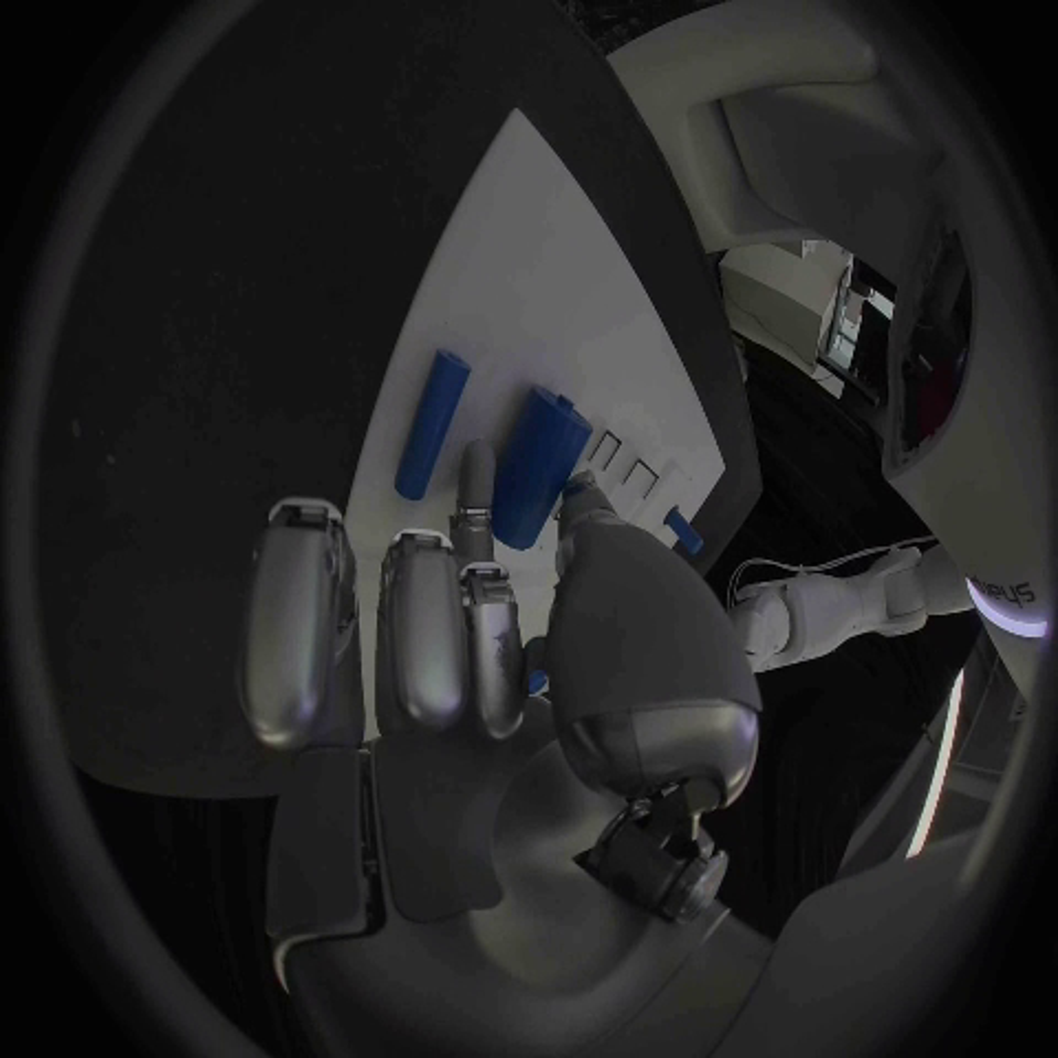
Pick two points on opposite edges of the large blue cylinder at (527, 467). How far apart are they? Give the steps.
Real size ≈ 2.9 cm
Edge pixels: (503, 455), (562, 485)
Size in the image = √((562 − 503)² + (485 − 455)²) = 66 px
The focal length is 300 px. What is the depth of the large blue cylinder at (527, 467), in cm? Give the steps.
Distance = focal length × real size / size in the image = 300 × 2.9 / 66 = 13.2 cm
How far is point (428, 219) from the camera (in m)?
0.08
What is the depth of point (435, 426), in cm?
10.7
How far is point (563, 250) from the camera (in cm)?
10.4
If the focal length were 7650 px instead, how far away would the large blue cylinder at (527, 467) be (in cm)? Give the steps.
Distance = focal length × real size / size in the image = 7650 × 2.9 / 66 = 336.1 cm
